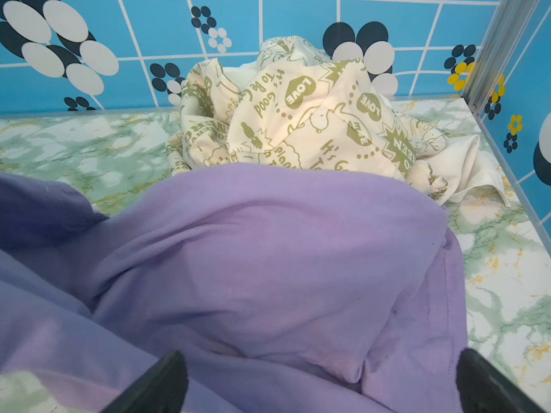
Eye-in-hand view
**Point x=478, y=96: less than 70 cm from camera? (Y/N)**
Y

**If you stretched a string from the cloth at x=265, y=265 straight to point x=389, y=250, how long would it be?**
about 10.3 cm

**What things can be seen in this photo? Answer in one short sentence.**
A purple cloth and a cream cloth with a green print lie on a marbled surface in front of blue patterned walls, with dark gripper tips at the bottom.

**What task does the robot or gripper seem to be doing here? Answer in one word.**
Folding

**Depth estimate for the cloth at x=265, y=265, please.**
about 20.8 cm

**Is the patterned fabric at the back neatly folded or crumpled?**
Crumpled in a heap

